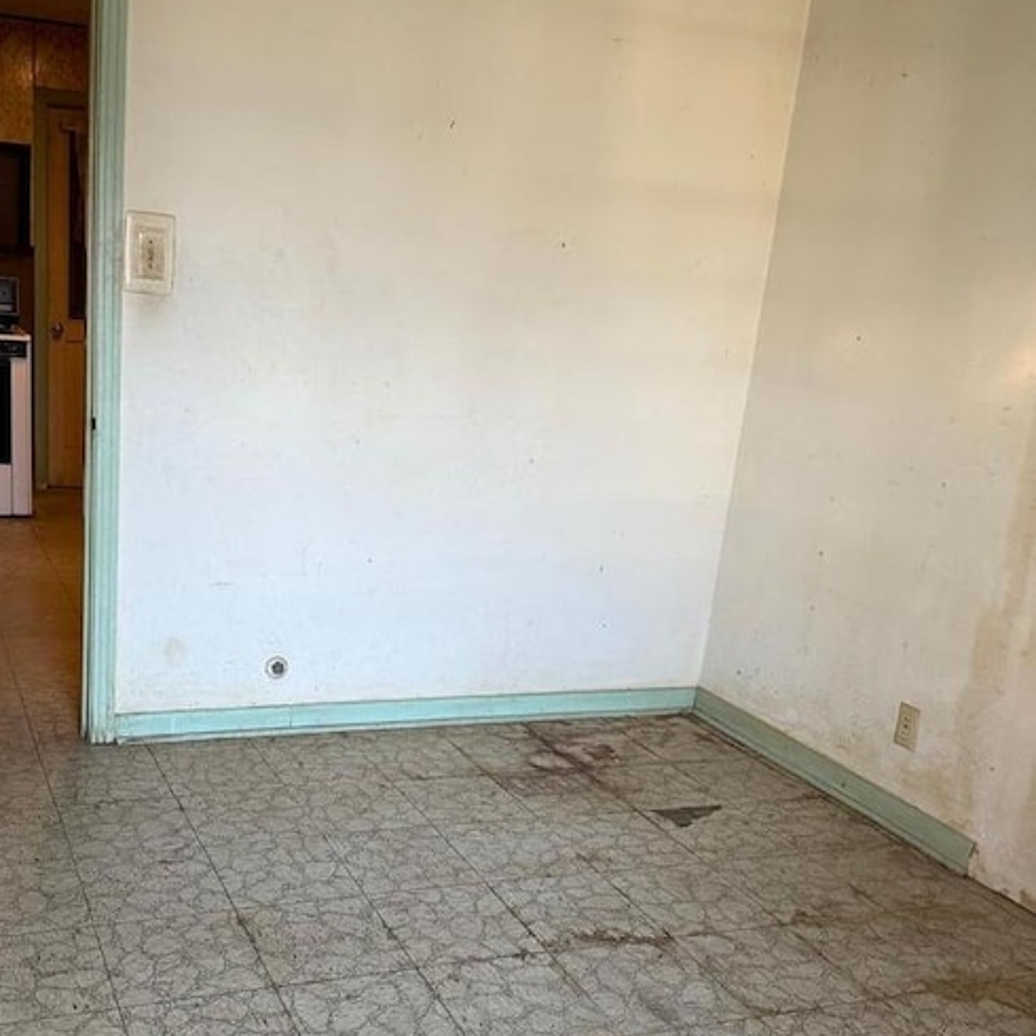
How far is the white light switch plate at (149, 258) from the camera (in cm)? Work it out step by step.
Edges: (149, 212), (149, 294)
Physical size ≈ 21.6 cm
Size in pixels = 294 - 212 = 82 px
Focal length ≈ 1190 px
Distance from the camera = focal length × physical size / size in pixels = 1190 × 21.6 / 82 = 313.5 cm
